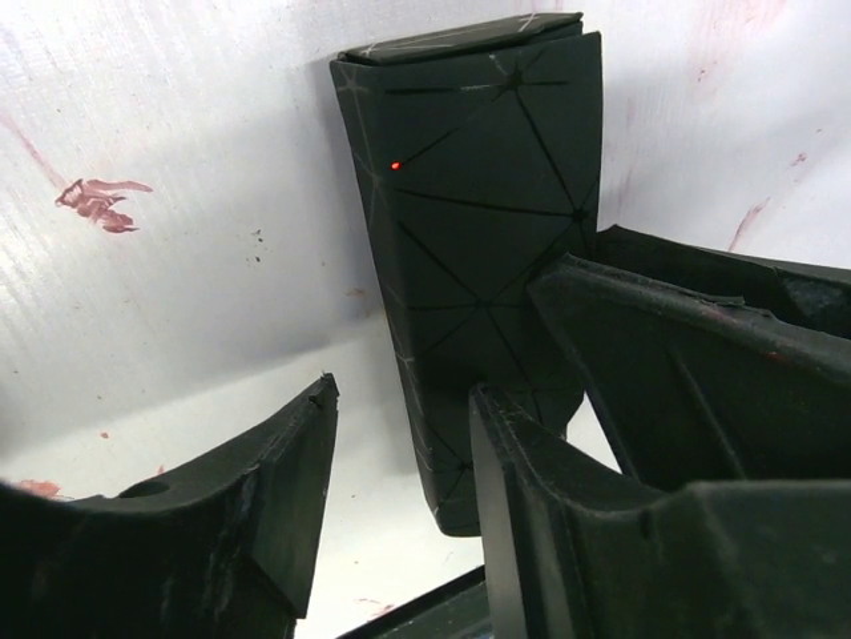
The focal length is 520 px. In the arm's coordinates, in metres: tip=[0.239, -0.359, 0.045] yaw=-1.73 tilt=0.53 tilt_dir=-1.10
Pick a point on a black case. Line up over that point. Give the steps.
Black case: pixel (474, 123)
Going straight down, the gripper lands at: (396, 375)
Offset right in the image ≈ 0.017 m
Offset up in the image ≈ 0.073 m
Image right, in the arm's axes = (cos(yaw), sin(yaw)) = (cos(-1.73), sin(-1.73)) = (-0.159, -0.987)
Image up, in the arm's axes = (-sin(yaw), cos(yaw)) = (0.987, -0.159)
Move = offset right · image right + offset up · image up = 0.017 · (-0.159, -0.987) + 0.073 · (0.987, -0.159) = (0.069, -0.028) m
New position = tip + move = (0.239, -0.359) + (0.069, -0.028) = (0.308, -0.387) m
Length of the move = √(0.069² + (-0.028)²) = 0.074 m
Lined up to begin with (within 0.02 m)? 0.074 ≥ 0.02, so no
